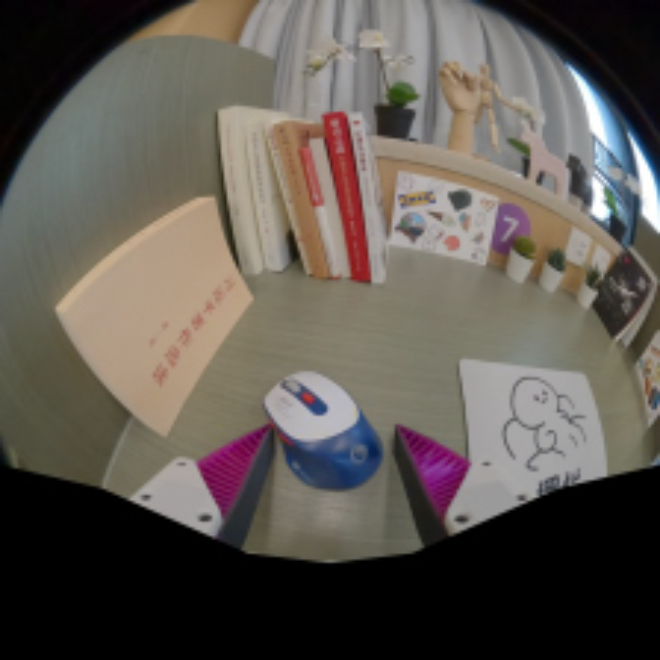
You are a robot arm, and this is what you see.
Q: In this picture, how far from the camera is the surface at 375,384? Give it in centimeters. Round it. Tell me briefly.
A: Relative to the camera, the surface at 375,384 sits at a depth of 24cm.
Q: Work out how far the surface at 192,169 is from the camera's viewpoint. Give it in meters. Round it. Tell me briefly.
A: From the viewpoint of this photo, the surface at 192,169 is 0.22m away.
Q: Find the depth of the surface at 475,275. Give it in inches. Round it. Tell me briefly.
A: The camera sees the surface at 475,275 at a depth of 16in.
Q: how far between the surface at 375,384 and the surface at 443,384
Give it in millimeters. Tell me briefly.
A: Straight-line distance, the surface at 375,384 to the surface at 443,384: 72mm.
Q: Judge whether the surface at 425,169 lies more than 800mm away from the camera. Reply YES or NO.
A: NO
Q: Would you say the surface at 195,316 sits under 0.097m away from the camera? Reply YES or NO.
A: NO
